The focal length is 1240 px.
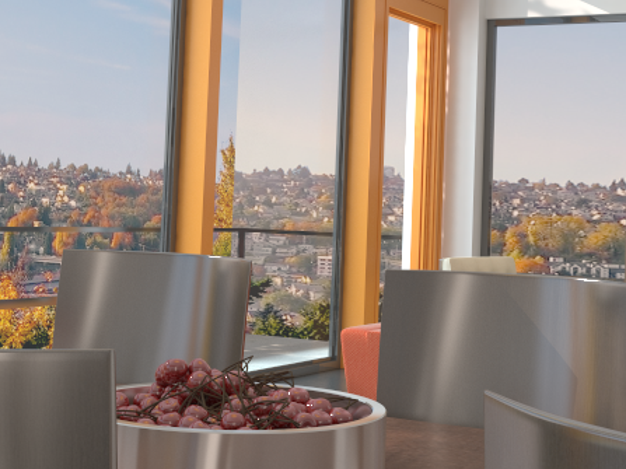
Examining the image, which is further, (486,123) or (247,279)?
(486,123)

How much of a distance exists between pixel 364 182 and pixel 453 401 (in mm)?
6098

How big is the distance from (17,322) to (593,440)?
17.4 feet

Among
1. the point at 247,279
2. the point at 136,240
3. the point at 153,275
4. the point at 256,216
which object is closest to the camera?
the point at 247,279

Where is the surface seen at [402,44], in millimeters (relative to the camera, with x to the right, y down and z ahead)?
(655, -1389, 8972)

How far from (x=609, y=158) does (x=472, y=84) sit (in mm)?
1171

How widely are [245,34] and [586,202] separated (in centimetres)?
320

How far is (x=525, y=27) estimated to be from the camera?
9384mm

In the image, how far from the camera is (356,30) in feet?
27.5

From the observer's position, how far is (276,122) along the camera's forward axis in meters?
7.65

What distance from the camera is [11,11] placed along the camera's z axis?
559 cm

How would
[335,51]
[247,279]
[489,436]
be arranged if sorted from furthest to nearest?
[335,51] > [247,279] > [489,436]

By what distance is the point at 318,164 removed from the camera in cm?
814

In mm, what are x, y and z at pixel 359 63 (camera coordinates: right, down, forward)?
(315, -1163, 8391)

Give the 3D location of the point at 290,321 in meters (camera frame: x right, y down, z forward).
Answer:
(-0.14, 0.54, 7.91)

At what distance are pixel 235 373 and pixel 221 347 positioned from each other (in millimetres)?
827

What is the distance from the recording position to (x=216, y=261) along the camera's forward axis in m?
2.62

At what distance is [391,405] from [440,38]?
732 cm

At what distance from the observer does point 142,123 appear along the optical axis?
6.47 meters

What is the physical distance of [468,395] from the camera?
2.30 meters

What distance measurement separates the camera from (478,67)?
30.8 ft

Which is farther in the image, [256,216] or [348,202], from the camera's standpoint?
[348,202]

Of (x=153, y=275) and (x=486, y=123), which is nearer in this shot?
(x=153, y=275)
